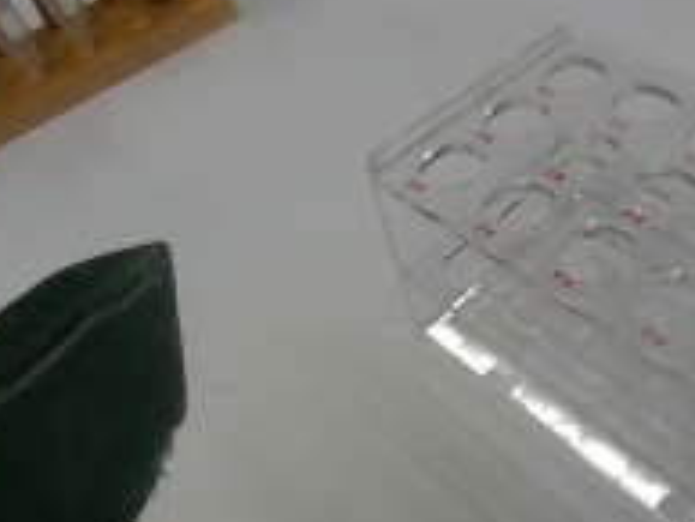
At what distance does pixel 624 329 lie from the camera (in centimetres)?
15.1

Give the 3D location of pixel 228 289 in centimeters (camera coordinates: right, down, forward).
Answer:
(-4.1, 1.0, 29.1)

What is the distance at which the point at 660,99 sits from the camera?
0.650ft

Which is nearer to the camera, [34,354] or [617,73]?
[34,354]

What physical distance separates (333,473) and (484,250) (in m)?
0.09

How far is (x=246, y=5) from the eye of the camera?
0.44 m

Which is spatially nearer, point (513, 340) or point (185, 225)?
point (513, 340)

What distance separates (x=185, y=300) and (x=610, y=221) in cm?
17.0

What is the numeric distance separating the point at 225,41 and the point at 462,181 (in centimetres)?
26.2

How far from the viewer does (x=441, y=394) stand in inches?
9.29

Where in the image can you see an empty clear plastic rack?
(693,268)

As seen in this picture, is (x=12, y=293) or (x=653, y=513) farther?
(x=12, y=293)

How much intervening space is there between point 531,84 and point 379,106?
141mm

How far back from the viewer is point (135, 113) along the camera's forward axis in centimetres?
39.1

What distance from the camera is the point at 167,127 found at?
14.82 inches

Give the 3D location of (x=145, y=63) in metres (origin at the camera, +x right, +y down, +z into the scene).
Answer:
(-0.101, -0.102, 0.419)

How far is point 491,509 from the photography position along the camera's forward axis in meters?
0.21

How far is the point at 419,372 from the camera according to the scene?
0.24 metres
